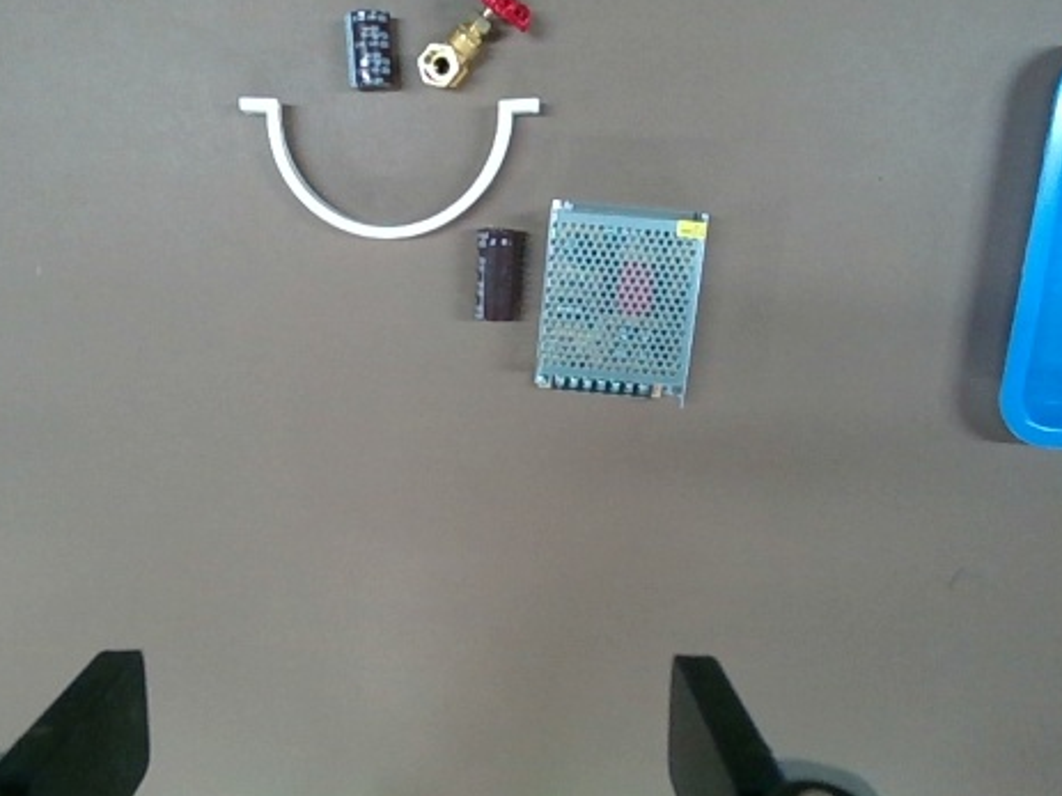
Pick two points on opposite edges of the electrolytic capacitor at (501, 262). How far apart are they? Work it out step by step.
Actual span ≈ 6.2 cm
Edges: (501, 228), (501, 320)
Apparent span = 320 − 228 = 92 px
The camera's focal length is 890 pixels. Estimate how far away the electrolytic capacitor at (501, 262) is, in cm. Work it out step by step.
Distance = focal length × actual span / apparent span = 890 × 6.2 / 92 = 60.0 cm
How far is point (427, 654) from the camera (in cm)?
68.4
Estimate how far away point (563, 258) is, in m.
0.58
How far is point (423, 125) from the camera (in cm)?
60.4
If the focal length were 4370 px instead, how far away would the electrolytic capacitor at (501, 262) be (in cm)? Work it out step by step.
Distance = focal length × actual span / apparent span = 4370 × 6.2 / 92 = 294.5 cm
